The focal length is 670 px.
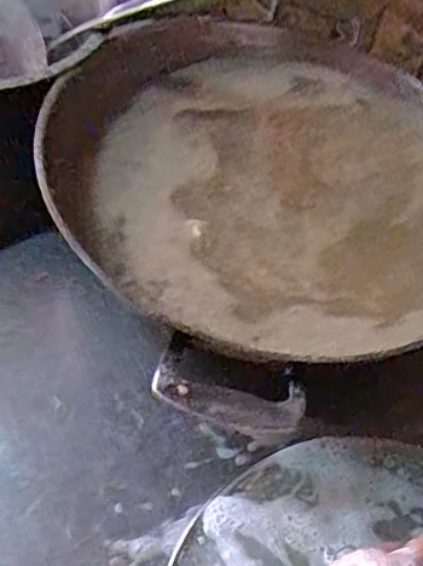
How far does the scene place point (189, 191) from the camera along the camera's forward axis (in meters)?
0.54

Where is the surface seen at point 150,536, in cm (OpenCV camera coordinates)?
(-4.0, 16.3, 41.9)

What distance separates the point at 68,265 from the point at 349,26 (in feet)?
1.19

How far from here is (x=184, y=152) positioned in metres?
0.56

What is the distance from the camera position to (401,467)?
0.45 metres

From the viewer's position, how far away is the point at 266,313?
0.47m

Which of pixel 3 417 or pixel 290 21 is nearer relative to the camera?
pixel 3 417

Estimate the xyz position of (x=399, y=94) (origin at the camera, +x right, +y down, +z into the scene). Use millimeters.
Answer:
(167, -164, 609)

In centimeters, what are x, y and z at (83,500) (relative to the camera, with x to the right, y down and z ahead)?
(-8.3, 14.2, 43.0)

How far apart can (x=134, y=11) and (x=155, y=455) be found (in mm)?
337

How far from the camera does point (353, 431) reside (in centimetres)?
47.2

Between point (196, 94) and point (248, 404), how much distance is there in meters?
0.33

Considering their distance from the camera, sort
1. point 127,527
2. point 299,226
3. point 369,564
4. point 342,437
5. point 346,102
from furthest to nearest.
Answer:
point 346,102 → point 299,226 → point 342,437 → point 127,527 → point 369,564

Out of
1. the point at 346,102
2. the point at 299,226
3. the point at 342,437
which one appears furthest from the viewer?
the point at 346,102

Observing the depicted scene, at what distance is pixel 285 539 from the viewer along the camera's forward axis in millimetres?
400

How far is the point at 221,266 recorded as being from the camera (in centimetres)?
49.7

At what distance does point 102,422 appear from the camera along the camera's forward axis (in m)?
0.47

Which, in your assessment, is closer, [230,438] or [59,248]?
[230,438]

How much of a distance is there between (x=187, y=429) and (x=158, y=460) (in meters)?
0.03

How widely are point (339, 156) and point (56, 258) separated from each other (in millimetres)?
244

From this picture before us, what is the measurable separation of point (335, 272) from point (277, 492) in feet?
0.56

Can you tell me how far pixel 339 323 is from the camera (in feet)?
1.55

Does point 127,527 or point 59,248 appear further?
point 59,248
